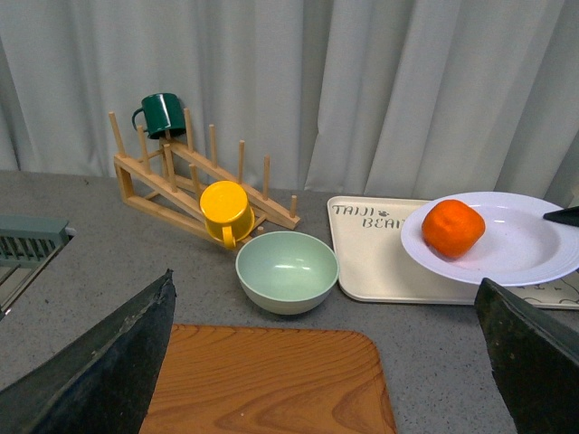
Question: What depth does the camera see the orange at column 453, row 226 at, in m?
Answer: The z-distance from the camera to the orange at column 453, row 226 is 0.490 metres.

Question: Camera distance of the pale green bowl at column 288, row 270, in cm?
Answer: Relative to the camera, the pale green bowl at column 288, row 270 sits at a depth of 53.0 centimetres.

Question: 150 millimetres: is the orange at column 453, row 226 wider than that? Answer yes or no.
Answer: No

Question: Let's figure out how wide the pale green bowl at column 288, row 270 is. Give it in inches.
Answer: The true width of the pale green bowl at column 288, row 270 is 5.2 inches.

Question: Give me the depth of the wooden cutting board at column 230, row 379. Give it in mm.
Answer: The wooden cutting board at column 230, row 379 appears at a camera distance of 384 millimetres.

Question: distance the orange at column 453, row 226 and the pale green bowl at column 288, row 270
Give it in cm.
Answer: Measured in 3D, the distance from the orange at column 453, row 226 to the pale green bowl at column 288, row 270 is 23.8 centimetres.

